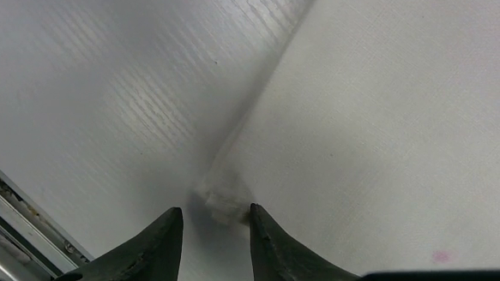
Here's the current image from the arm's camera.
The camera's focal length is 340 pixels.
In the left-right direction, how far is the napkin at 380,107 from the fingers in mm? Return JSON. Count right as positive.
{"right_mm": 70}
Does the end effector need a leftward or rightward shift to align with the metal rail at 3,211? Return JSON.
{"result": "left"}
how far do I still have to push forward to be even with the metal rail at 3,211
Answer in mm. Return JSON.
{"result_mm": 10}
